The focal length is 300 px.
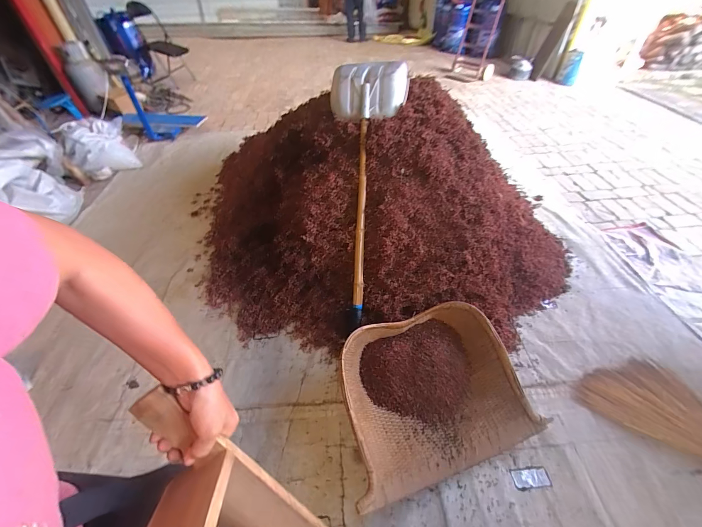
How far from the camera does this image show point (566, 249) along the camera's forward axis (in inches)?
64.07

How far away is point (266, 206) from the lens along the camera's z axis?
150.7 cm

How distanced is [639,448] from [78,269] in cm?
156.8

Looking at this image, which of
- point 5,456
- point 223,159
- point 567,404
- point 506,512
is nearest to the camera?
point 5,456

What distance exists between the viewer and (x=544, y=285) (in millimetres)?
1439

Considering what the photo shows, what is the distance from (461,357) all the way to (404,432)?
1.221ft

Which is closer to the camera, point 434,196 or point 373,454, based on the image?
point 373,454

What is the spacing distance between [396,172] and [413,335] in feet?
2.236

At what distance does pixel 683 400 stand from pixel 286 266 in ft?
5.247

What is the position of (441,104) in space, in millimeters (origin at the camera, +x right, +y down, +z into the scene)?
(400, -697, 1333)

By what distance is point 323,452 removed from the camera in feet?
3.531

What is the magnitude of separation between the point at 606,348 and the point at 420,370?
0.817 m

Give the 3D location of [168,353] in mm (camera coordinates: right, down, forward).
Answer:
(-218, 107, 364)

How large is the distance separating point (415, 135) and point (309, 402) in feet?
3.768

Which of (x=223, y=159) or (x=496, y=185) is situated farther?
(x=223, y=159)

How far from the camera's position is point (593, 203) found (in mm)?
1890

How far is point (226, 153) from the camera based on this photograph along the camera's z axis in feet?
7.813

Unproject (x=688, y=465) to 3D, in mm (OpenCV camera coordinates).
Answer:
(1093, 652, 983)

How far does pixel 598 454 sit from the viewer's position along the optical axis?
103.1 centimetres

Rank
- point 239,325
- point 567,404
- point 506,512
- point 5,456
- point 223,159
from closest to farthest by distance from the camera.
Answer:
1. point 5,456
2. point 506,512
3. point 567,404
4. point 239,325
5. point 223,159

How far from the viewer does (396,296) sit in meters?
1.354

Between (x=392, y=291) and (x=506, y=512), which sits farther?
(x=392, y=291)

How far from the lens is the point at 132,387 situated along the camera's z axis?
123.4 cm
